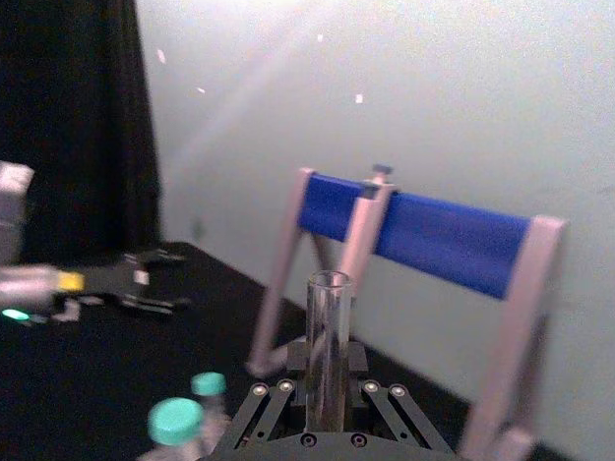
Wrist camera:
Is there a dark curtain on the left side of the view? Yes, a dark curtain hangs at the upper left.
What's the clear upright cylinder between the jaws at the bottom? A transparent tube
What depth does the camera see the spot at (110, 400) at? 47.0 cm
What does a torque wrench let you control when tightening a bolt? The tightening torque
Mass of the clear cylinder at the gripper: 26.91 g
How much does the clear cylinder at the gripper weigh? The clear cylinder weighs 26.91 g.
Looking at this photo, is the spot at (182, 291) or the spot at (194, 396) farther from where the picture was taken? The spot at (182, 291)
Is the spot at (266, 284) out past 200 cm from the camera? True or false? False
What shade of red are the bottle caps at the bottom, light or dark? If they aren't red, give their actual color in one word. Green
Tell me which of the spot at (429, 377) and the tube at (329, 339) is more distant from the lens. The spot at (429, 377)
